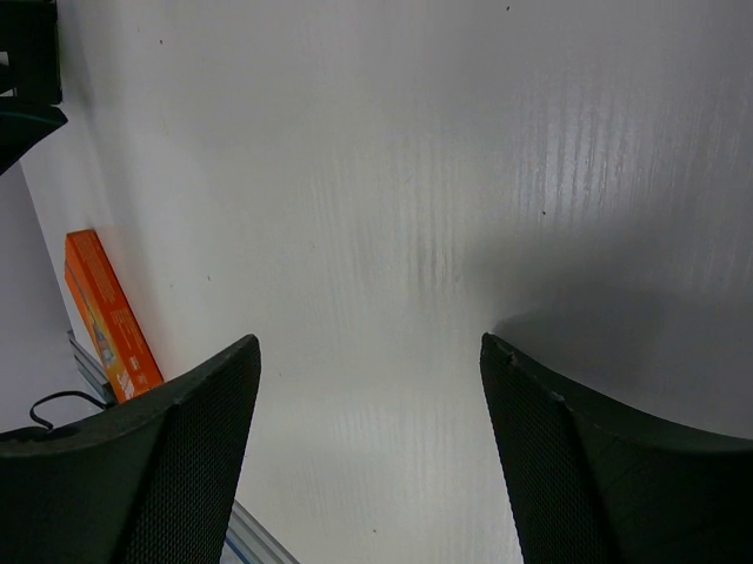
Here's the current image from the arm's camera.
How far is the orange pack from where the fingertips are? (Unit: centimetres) Around 36.5 cm.
